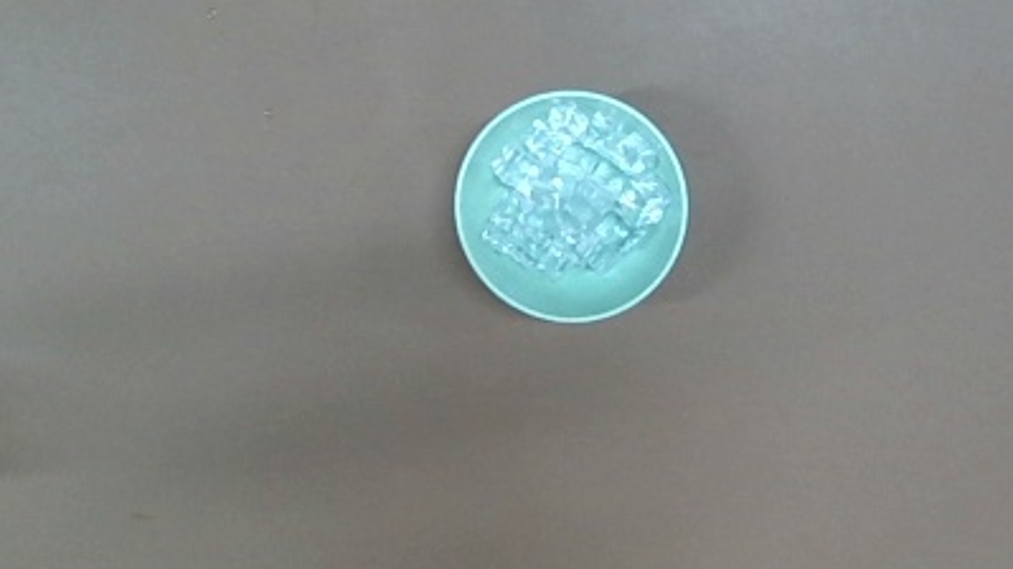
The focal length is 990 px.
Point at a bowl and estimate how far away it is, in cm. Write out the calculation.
Position in the image: (486, 252)
Edge pixels: (455, 208), (689, 208)
Size in the image = 689 - 455 = 234 px
Real size ≈ 13.9 cm
Depth = focal length * real size / size in the image = 990 * 13.9 / 234 = 58.8 cm
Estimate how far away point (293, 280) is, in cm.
64.1
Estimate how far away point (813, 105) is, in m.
0.61
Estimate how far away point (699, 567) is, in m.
0.67
